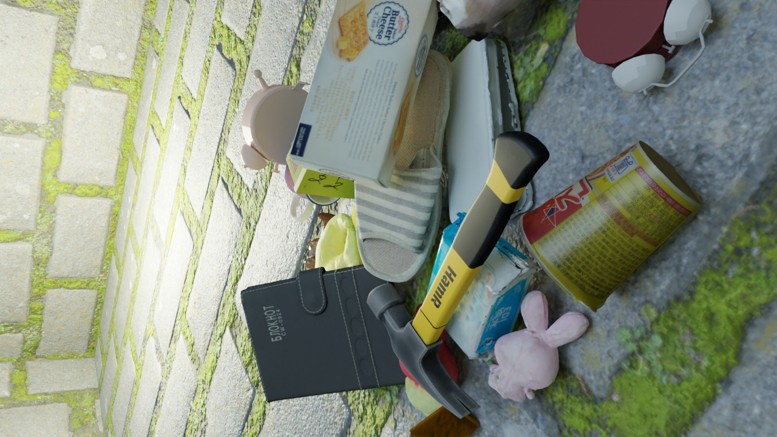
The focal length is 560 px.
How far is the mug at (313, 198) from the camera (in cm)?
88.8
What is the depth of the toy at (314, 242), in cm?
89.6
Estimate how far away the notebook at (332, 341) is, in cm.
73.0
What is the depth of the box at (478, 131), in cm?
61.2
